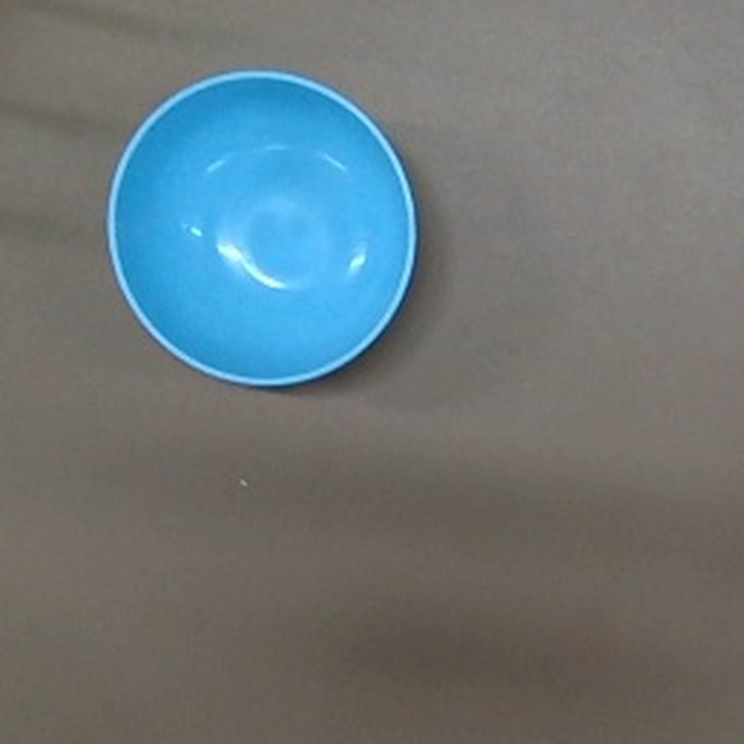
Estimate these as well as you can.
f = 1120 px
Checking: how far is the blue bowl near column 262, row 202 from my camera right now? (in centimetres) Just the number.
52

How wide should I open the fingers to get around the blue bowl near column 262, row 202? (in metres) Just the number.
0.13

